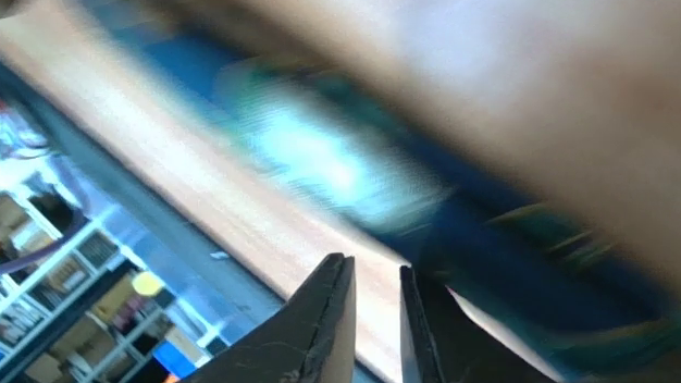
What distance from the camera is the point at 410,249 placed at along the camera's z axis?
0.119 meters

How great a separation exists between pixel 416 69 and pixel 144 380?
4.740 meters

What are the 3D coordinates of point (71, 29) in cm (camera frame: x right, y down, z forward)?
(-9.3, -5.6, 24.9)

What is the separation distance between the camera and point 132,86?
24.3 centimetres

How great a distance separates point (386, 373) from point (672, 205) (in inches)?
9.15

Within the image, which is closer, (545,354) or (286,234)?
(545,354)

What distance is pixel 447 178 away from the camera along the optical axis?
10.9 cm

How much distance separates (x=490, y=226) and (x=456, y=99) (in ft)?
0.068

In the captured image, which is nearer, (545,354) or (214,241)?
(545,354)

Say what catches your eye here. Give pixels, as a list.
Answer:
- tie (343, 169)

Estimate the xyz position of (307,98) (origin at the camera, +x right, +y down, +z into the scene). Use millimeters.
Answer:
(-5, -16, 118)

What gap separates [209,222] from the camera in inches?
13.53

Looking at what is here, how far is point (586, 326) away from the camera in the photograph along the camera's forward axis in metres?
0.100

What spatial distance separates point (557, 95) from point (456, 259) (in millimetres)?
37

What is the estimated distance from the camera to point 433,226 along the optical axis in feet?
0.365

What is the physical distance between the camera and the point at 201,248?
42.2cm

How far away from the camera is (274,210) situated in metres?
0.229

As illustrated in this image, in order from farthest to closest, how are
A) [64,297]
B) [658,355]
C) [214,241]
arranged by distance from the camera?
[64,297]
[214,241]
[658,355]
